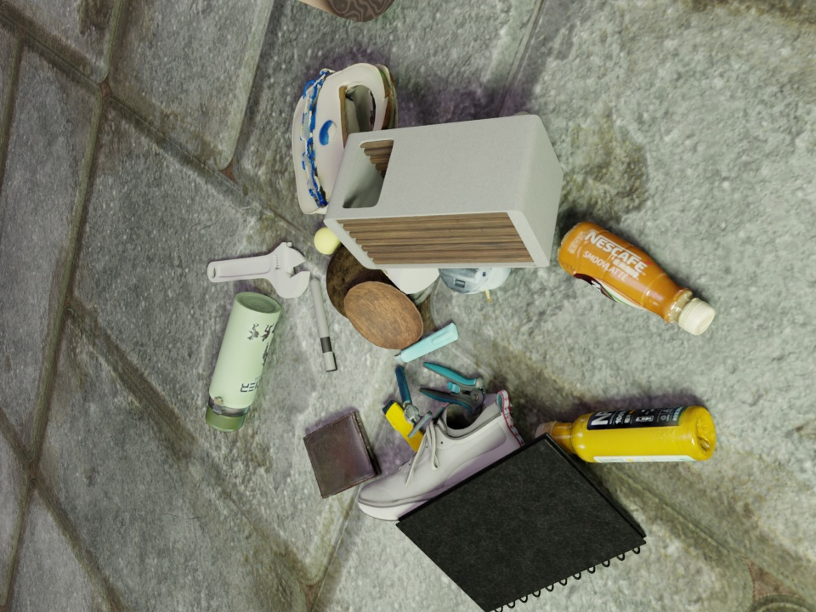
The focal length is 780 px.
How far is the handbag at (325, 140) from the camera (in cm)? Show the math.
Endpoints: (391, 74), (296, 190)
Real size ~ 19.8 cm
Apparent size = sqrt((391 - 296)**2 + (190 - 74)**2) = 150 px
Distance from the camera = focal length * real size / apparent size = 780 * 19.8 / 150 = 103.0 cm
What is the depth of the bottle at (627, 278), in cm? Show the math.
Endpoints: (563, 236), (709, 324)
Real size ~ 17.3 cm
Apparent size = sqrt((709 - 563)**2 + (324 - 236)**2) = 170 px
Distance from the camera = focal length * real size / apparent size = 780 * 17.3 / 170 = 79.4 cm
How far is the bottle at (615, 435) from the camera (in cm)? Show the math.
Endpoints: (535, 435), (715, 430)
Real size ~ 18.8 cm
Apparent size = sqrt((715 - 535)**2 + (435 - 430)**2) = 180 px
Distance from the camera = focal length * real size / apparent size = 780 * 18.8 / 180 = 81.5 cm
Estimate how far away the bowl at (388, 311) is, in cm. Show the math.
Endpoints: (346, 315), (421, 315)
Real size ~ 10.0 cm
Apparent size = 421 - 346 = 75 px
Distance from the camera = focal length * real size / apparent size = 780 * 10.0 / 75 = 104.0 cm
